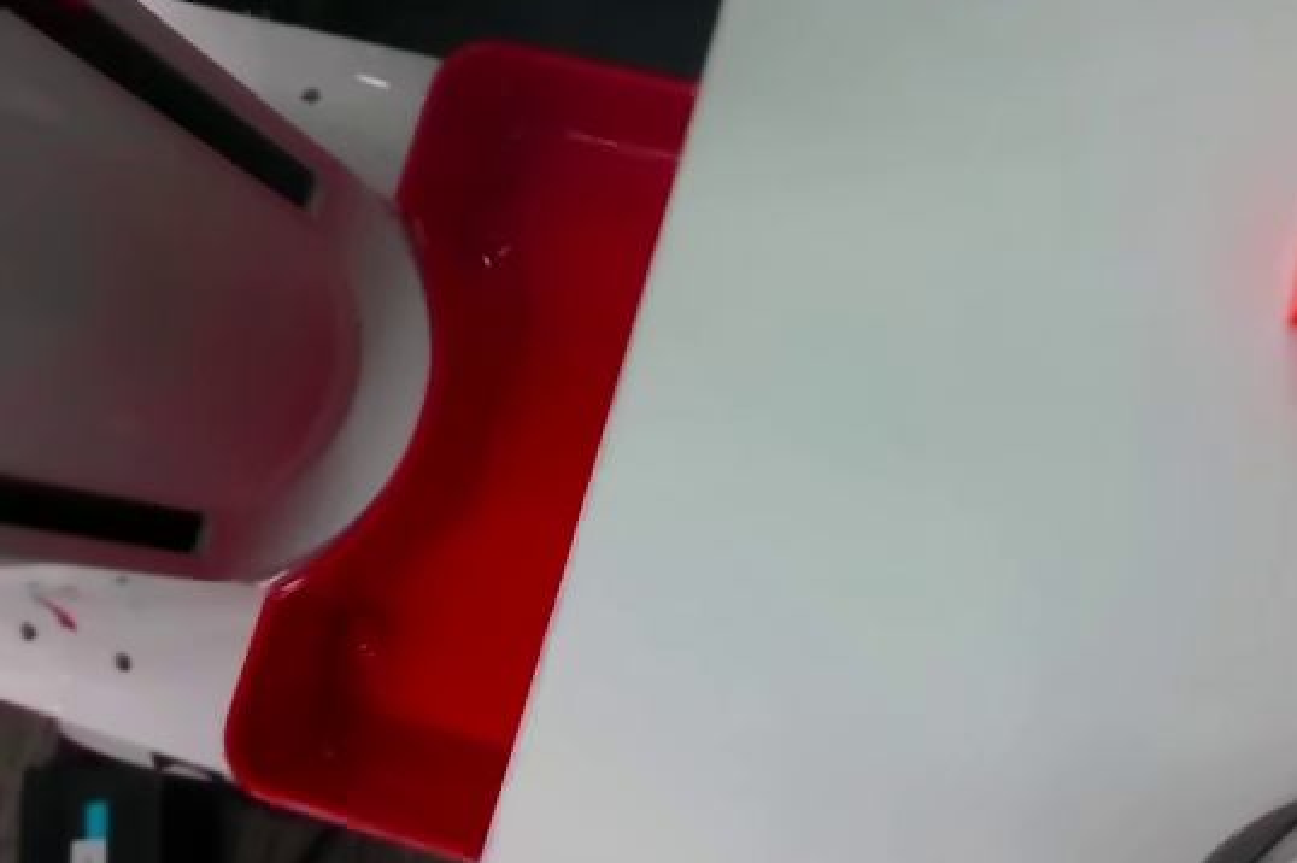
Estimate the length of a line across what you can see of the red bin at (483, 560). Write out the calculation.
True span ≈ 35.9 cm
Edges: (343, 821), (568, 58)
Span in the image = √((568 - 343)² + (821 - 58)²) = 795 px
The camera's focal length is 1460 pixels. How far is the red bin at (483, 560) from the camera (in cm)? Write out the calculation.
Distance from the camera = focal length · true span / span in the image = 1460 · 35.9 / 795 = 65.9 cm
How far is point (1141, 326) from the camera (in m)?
0.223
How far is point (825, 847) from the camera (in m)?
0.215
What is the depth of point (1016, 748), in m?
0.214
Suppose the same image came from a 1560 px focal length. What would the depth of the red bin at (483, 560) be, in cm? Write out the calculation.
Distance from the camera = focal length · true span / span in the image = 1560 · 35.9 / 795 = 70.4 cm
